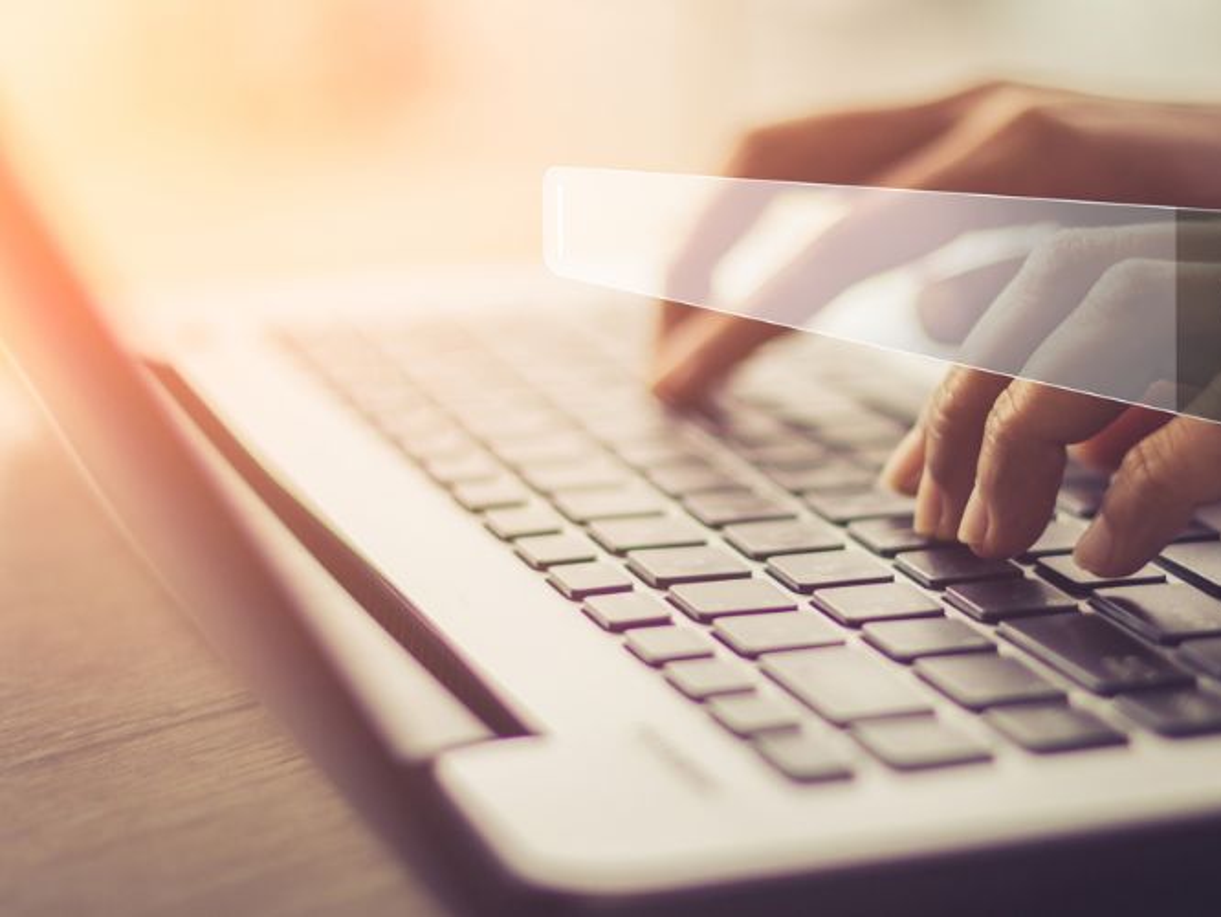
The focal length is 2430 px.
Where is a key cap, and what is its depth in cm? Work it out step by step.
Pixel: (1095, 653)
Endpoints: (1007, 624), (1190, 681)
Size in pixels = sqrt((1190 - 1007)^2 + (681 - 624)^2) = 192 px
Physical size ≈ 2.5 cm
Distance = focal length * physical size / size in pixels = 2430 * 2.5 / 192 = 31.6 cm
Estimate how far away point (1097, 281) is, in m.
0.365
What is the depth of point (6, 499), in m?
0.446
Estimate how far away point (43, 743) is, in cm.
32.9
